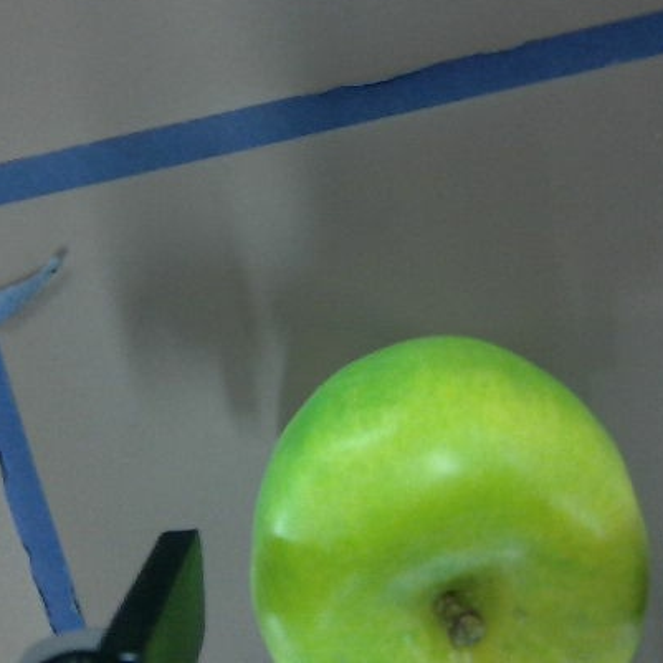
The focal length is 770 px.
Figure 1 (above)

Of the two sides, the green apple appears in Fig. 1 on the right.
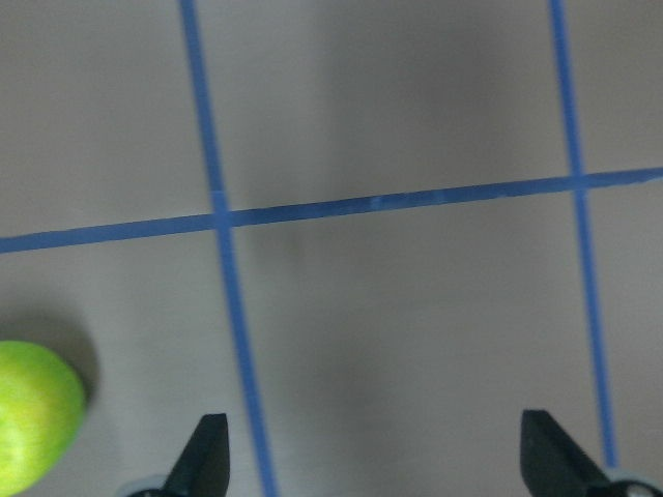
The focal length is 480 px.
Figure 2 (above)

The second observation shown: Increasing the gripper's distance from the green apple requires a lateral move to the right.
